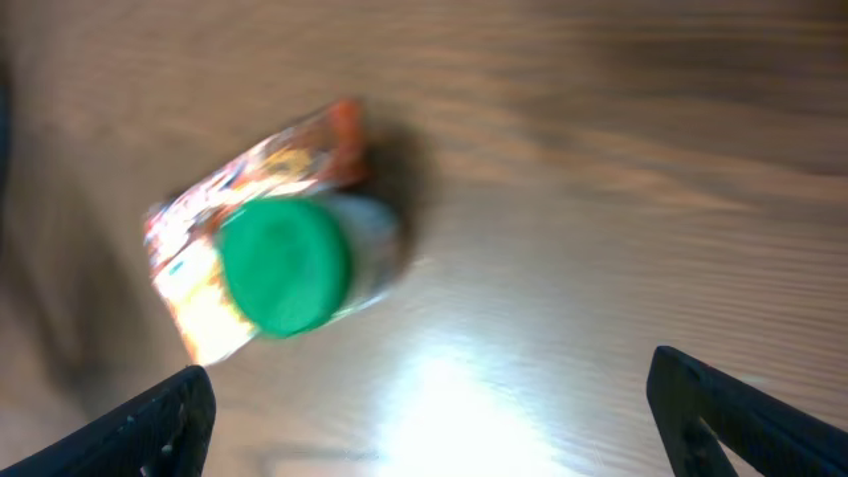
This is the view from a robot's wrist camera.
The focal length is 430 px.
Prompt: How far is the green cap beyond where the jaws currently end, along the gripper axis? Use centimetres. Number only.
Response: 10

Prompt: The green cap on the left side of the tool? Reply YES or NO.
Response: YES.

